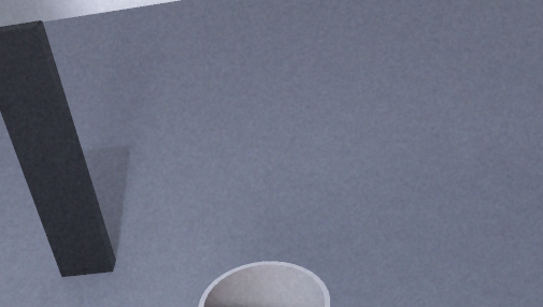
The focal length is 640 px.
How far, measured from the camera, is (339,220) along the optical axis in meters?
2.063

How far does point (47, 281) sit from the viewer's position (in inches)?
76.37

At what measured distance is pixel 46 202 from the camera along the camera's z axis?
71.26 inches

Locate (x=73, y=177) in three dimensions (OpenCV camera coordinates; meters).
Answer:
(-0.565, 0.068, 1.774)

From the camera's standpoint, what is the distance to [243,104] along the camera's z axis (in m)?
2.923

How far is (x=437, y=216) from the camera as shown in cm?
202.9

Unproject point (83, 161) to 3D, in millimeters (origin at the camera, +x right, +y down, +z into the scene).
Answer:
(-541, 22, 1792)

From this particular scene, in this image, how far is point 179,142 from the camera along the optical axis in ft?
8.772

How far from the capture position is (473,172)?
87.55 inches

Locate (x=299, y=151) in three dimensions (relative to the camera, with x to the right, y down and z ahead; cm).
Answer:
(10.5, -0.5, 248.2)

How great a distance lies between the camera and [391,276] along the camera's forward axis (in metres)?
1.806

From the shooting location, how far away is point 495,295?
5.587ft
